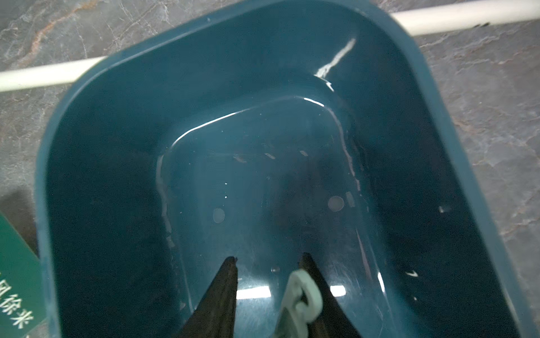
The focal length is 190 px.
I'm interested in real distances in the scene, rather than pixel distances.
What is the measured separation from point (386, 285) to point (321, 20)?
14.4 centimetres

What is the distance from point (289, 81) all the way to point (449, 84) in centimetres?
11.2

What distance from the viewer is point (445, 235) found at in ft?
0.243

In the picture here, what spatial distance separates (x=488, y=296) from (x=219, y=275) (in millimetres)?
94

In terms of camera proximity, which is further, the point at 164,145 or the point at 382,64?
the point at 164,145

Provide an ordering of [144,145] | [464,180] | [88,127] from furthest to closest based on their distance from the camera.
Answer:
[144,145] > [88,127] > [464,180]

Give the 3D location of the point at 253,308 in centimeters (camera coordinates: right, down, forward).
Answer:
(-0.8, 9.1, 12.7)

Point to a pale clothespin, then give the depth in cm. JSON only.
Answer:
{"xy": [300, 296], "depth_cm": 7.6}

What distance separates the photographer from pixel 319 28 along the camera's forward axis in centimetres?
9.1

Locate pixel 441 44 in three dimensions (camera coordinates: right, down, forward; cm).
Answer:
(12.6, -7.9, 13.4)

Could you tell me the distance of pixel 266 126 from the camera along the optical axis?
13.6 centimetres

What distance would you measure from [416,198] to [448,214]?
0.047 feet

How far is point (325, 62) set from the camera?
10.7 cm

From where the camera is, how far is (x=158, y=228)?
130 millimetres

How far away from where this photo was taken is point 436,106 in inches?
2.59

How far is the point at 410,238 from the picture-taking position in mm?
96

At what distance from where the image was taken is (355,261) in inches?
4.81
